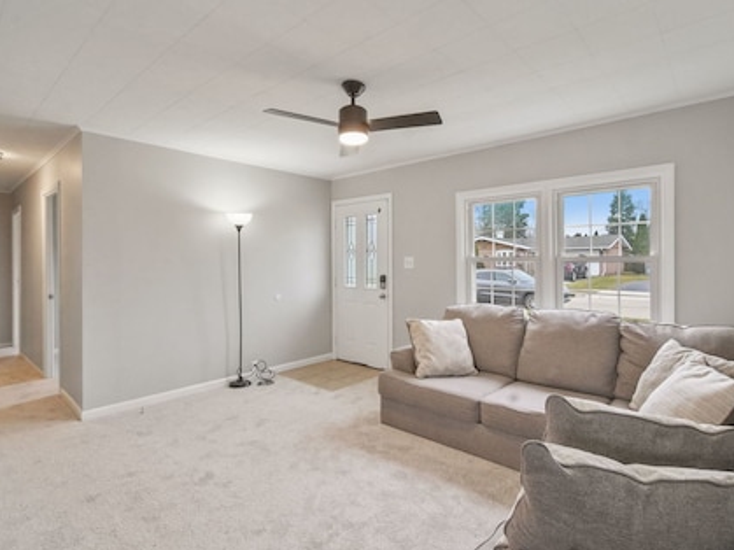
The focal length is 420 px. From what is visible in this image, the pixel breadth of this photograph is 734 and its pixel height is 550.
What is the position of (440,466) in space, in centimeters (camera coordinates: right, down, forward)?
(49, 123, 271)

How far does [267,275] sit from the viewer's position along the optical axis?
504cm

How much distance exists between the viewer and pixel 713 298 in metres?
2.87

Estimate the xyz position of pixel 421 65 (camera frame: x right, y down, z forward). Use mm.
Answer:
(330, -1243, 2406)

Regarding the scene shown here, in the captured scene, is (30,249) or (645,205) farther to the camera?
(30,249)

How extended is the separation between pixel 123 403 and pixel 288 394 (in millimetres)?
1432

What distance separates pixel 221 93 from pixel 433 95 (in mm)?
1453

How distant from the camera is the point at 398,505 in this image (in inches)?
91.7

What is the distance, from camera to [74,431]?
346 centimetres

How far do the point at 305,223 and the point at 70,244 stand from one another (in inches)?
96.2

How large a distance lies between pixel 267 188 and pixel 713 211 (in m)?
4.30

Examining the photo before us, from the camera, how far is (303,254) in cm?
543

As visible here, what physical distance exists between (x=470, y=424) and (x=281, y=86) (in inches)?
101

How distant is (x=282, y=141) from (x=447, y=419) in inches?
111

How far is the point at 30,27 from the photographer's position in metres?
2.10

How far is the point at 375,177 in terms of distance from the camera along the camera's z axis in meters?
5.14

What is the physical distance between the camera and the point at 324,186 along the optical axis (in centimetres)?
565

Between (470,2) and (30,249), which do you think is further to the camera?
(30,249)

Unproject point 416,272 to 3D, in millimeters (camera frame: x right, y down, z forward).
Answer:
(581, -42, 4744)

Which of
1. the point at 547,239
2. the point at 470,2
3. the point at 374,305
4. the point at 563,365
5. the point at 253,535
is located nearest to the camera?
the point at 470,2

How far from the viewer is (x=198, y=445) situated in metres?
3.14

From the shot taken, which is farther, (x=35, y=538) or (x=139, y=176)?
(x=139, y=176)

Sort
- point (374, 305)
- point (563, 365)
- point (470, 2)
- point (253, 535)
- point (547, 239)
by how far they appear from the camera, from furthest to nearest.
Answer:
point (374, 305)
point (547, 239)
point (563, 365)
point (253, 535)
point (470, 2)
